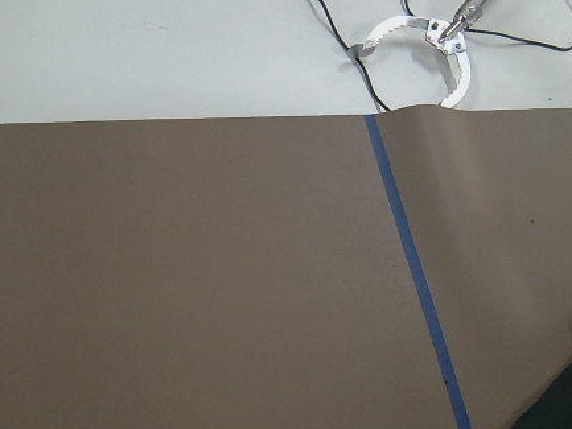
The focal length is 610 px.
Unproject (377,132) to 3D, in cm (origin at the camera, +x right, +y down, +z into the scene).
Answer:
(7.7, -6.9, 53.0)

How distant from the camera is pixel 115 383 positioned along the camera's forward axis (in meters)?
0.383

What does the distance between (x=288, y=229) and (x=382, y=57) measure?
33.9 cm

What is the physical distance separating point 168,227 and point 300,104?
0.892 feet

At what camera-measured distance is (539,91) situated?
29.98 inches

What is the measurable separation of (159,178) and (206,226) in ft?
0.170

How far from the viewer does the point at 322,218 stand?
478mm

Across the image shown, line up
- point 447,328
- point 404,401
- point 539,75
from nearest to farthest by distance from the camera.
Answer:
point 404,401 < point 447,328 < point 539,75

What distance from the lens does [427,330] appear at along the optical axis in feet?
1.487

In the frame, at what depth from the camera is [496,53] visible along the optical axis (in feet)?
2.540

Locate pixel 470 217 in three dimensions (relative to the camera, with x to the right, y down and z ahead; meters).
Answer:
(0.153, 0.002, 0.512)

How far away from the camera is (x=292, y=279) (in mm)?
447

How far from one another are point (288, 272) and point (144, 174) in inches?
5.12

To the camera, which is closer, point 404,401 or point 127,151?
point 404,401

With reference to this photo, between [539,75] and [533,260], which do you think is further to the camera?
[539,75]

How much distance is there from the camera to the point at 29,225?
420 mm

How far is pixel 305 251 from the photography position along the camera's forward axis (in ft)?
1.511

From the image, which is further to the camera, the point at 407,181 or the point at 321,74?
the point at 321,74

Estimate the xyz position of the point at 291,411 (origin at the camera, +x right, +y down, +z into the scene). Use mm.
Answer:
(4, 131, 401)

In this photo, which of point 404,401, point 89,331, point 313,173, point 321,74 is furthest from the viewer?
point 321,74

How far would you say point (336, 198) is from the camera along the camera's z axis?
49.0cm

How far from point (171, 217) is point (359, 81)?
0.336m

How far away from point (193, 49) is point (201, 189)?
256 mm
